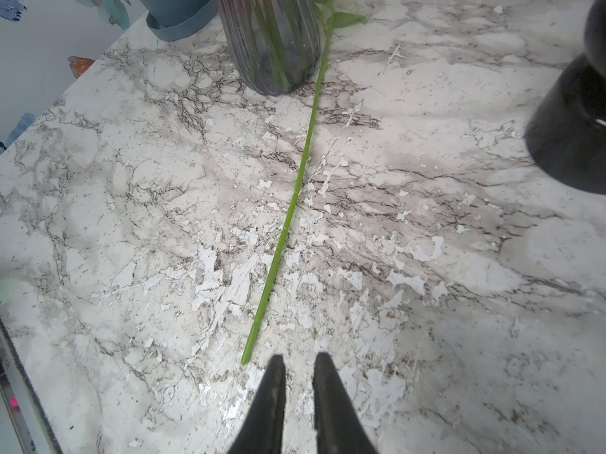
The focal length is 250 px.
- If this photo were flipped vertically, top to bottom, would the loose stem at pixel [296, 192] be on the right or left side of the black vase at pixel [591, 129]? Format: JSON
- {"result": "left"}
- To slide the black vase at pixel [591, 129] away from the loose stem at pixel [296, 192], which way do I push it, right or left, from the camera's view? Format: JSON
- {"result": "right"}
